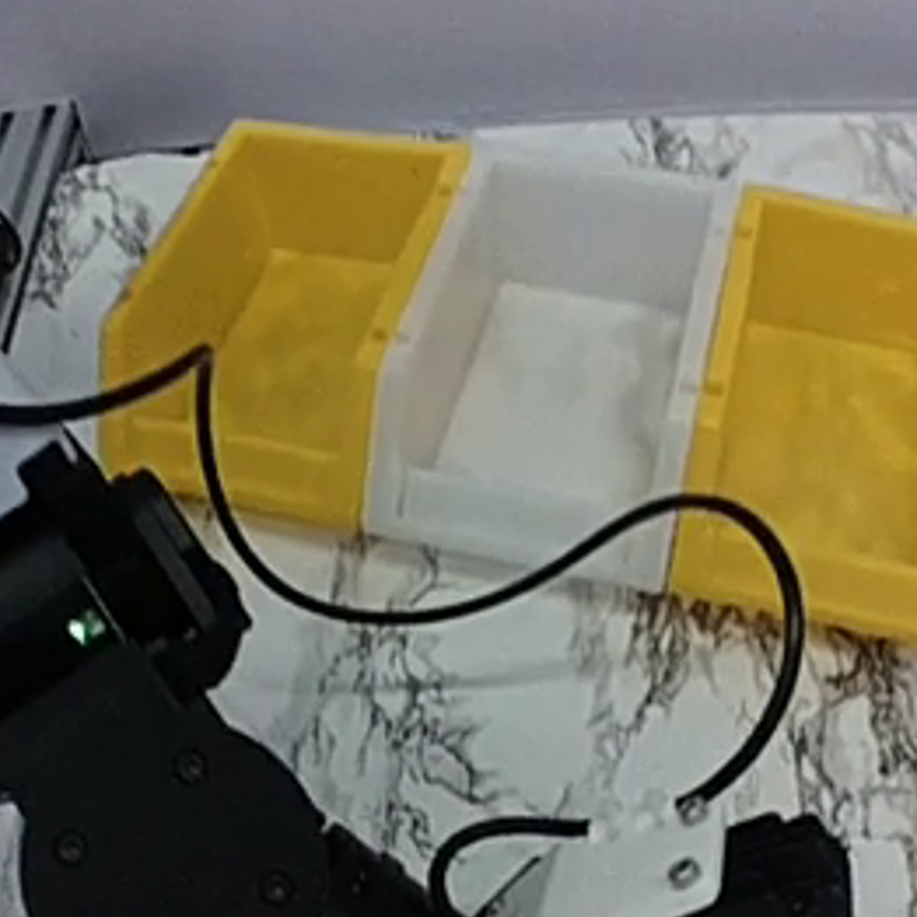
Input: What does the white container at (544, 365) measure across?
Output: 11.7 cm
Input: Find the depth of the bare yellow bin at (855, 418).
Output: 52.0 cm
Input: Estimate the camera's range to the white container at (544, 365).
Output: 55.0 cm
